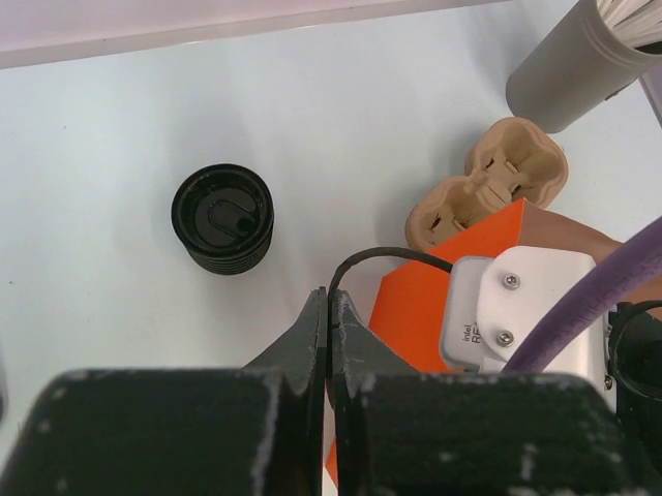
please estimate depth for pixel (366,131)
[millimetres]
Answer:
~498 mm
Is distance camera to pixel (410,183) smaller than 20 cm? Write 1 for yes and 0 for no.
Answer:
0
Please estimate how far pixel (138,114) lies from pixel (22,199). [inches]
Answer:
~5.9 in
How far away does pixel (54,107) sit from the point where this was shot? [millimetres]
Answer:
~442 mm
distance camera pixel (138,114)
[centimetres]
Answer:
~45.5 cm
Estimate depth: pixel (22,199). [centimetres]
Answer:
~41.6 cm
